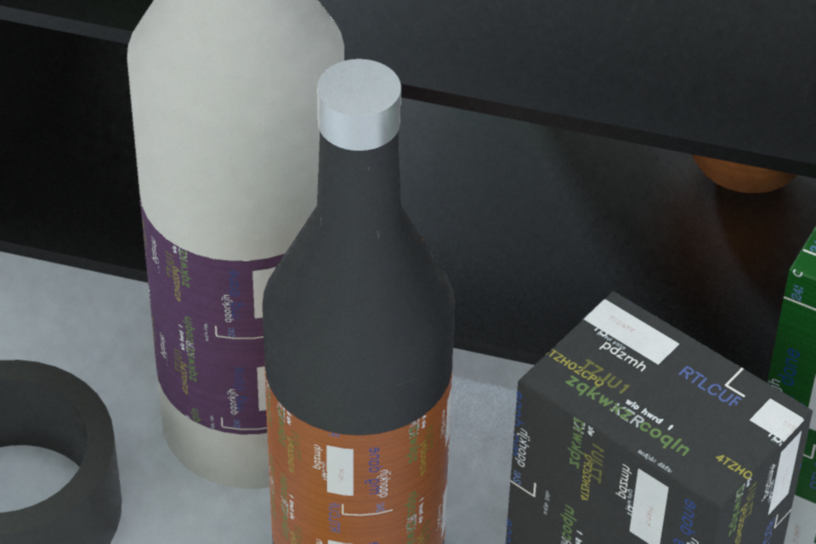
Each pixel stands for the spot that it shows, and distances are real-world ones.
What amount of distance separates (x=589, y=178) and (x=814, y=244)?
11.43 inches

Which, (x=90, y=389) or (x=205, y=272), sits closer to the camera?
(x=205, y=272)

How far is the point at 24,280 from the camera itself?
1.198 metres

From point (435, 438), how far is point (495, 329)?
0.207 metres

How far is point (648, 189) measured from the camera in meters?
1.237

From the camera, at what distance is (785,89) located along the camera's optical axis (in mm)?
1055

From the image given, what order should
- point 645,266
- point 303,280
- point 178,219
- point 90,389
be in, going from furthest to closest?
point 645,266 → point 90,389 → point 178,219 → point 303,280

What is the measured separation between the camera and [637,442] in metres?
0.923

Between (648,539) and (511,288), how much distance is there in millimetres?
264

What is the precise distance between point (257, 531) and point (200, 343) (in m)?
0.104

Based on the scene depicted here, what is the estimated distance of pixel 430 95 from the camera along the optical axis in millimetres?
1054

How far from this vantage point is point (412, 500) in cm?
98.4

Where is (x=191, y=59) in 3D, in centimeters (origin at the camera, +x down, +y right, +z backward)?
(-8.3, -8.5, -93.5)

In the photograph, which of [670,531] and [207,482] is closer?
[670,531]

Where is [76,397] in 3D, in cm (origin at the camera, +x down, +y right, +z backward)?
(5.7, -15.1, -108.5)

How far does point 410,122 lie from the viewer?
4.162ft

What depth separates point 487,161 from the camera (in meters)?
1.250

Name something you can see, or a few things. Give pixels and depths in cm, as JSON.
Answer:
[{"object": "bottle", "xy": [358, 341], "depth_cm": 90.9}]
